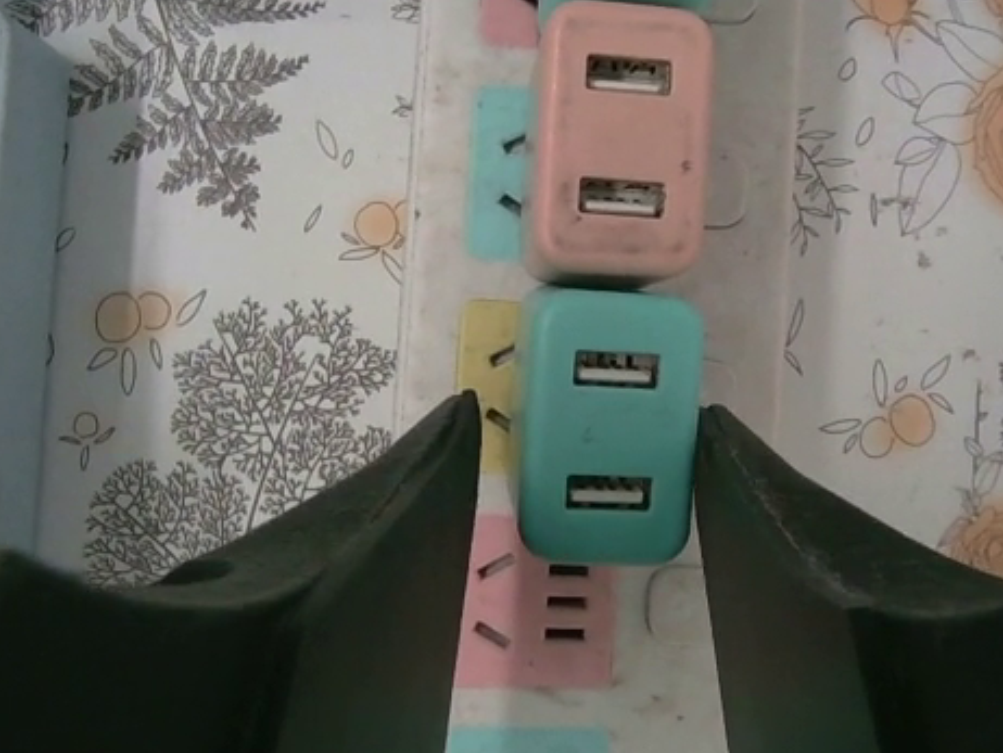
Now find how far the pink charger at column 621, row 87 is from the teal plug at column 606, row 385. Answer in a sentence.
The 3D distance between the teal plug at column 606, row 385 and the pink charger at column 621, row 87 comes to 4.4cm.
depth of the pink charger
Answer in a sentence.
The estimated depth of the pink charger from the camera is 12.4cm.
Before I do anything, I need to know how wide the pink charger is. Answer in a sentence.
A grasp on the pink charger requires a jaw opening of about 2.6cm.
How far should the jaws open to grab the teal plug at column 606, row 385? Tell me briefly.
The teal plug at column 606, row 385 is roughly 2.8cm across.
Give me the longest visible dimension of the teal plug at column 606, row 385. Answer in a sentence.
The estimate for the length of the teal plug at column 606, row 385 is 4.0cm.
